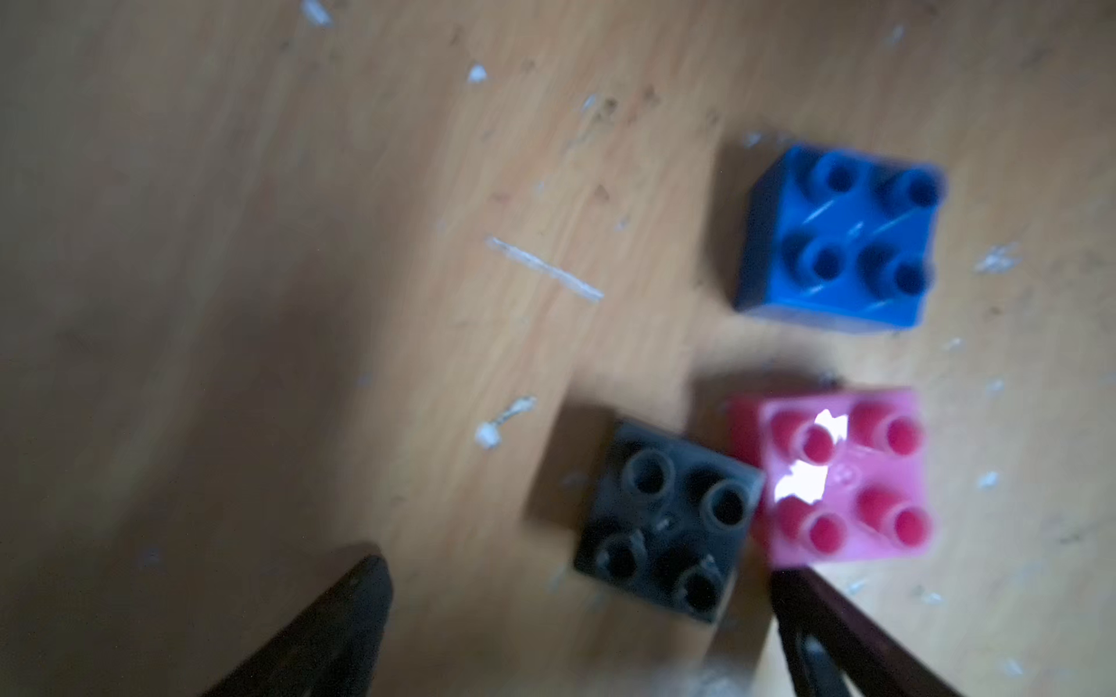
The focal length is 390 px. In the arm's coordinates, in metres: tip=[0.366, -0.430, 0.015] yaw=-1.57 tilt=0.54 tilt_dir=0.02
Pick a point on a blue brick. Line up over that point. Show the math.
Blue brick: pixel (839, 236)
Going straight down, the gripper lands at: (571, 573)
Offset right in the image ≈ 0.055 m
Offset up in the image ≈ 0.072 m
Image right, in the arm's axes = (cos(yaw), sin(yaw)) = (cos(-1.57), sin(-1.57)) = (0.001, -1.000)
Image up, in the arm's axes = (-sin(yaw), cos(yaw)) = (1.000, 0.001)
Move = offset right × image right + offset up × image up = 0.055 × (0.001, -1.000) + 0.072 × (1.000, 0.001) = (0.072, -0.055) m
New position = tip + move = (0.366, -0.430) + (0.072, -0.055) = (0.438, -0.485) m
Distance to move = √(0.072² + (-0.055)²) = 0.091 m
Lined up to begin with (within 0.02 m)? 0.091 ≥ 0.02, so no
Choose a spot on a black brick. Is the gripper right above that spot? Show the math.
Black brick: pixel (664, 518)
Going straight down, the gripper lands at: (571, 573)
Offset right in the image ≈ 0.020 m
Offset up in the image ≈ 0.018 m
Image right, in the arm's axes = (cos(yaw), sin(yaw)) = (cos(-1.57), sin(-1.57)) = (0.001, -1.000)
Image up, in the arm's axes = (-sin(yaw), cos(yaw)) = (1.000, 0.001)
Move = offset right × image right + offset up × image up = 0.020 × (0.001, -1.000) + 0.018 × (1.000, 0.001) = (0.018, -0.020) m
New position = tip + move = (0.366, -0.430) + (0.018, -0.020) = (0.384, -0.450) m
Distance to move = √(0.018² + (-0.020)²) = 0.027 m
Lined up (within 0.02 m)? 0.027 ≥ 0.02, so no
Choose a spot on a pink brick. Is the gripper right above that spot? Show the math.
Pink brick: pixel (846, 477)
Going straight down, the gripper lands at: (571, 573)
Offset right in the image ≈ 0.057 m
Offset up in the image ≈ 0.026 m
Image right, in the arm's axes = (cos(yaw), sin(yaw)) = (cos(-1.57), sin(-1.57)) = (0.001, -1.000)
Image up, in the arm's axes = (-sin(yaw), cos(yaw)) = (1.000, 0.001)
Move = offset right × image right + offset up × image up = 0.057 × (0.001, -1.000) + 0.026 × (1.000, 0.001) = (0.026, -0.057) m
New position = tip + move = (0.366, -0.430) + (0.026, -0.057) = (0.392, -0.487) m
Distance to move = √(0.026² + (-0.057)²) = 0.063 m
Lined up (within 0.02 m)? 0.063 ≥ 0.02, so no
